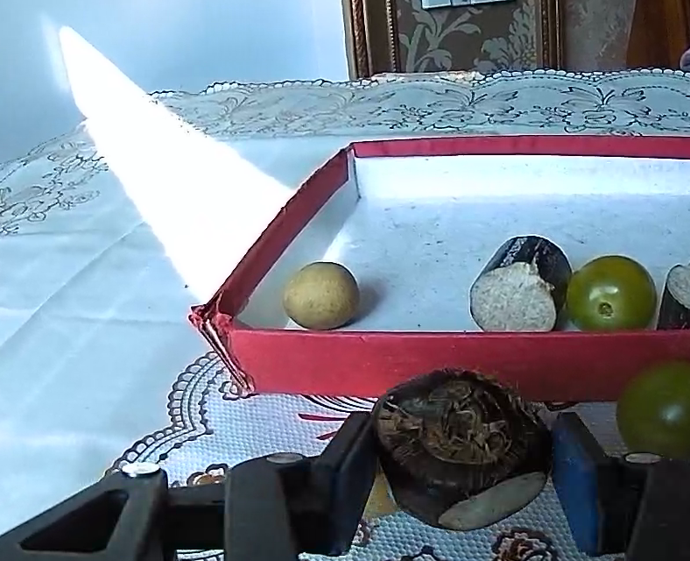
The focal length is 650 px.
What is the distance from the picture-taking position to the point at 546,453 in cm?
13.8

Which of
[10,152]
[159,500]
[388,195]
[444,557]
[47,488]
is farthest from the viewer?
[10,152]

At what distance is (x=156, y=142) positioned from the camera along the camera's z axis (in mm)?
581

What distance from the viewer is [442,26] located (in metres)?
0.95

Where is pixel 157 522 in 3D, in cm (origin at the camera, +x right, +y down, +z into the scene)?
(-2.8, 3.4, 8.6)

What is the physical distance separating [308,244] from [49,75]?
682mm

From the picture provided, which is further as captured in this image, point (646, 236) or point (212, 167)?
point (212, 167)

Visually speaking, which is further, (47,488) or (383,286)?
(383,286)

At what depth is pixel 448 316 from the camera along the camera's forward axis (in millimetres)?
268

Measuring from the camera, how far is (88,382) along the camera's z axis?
0.26 meters

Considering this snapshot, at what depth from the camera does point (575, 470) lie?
0.11 m

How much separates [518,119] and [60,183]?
0.38 m

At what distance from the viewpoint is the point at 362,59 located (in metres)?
0.91

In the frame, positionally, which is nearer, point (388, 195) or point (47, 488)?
point (47, 488)

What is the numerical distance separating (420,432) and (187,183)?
36.2cm

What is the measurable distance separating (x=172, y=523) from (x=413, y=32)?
944 mm

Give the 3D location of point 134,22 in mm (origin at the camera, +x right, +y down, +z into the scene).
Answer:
(-303, -349, 828)

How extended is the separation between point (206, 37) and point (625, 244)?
2.436ft

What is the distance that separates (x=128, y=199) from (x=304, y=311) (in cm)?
24.5

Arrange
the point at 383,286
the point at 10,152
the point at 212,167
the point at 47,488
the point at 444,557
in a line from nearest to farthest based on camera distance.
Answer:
1. the point at 444,557
2. the point at 47,488
3. the point at 383,286
4. the point at 212,167
5. the point at 10,152

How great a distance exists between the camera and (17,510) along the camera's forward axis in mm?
196

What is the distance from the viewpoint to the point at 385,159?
374 mm

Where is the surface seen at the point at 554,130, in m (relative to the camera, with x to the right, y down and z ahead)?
(0.158, -0.116, 0.474)
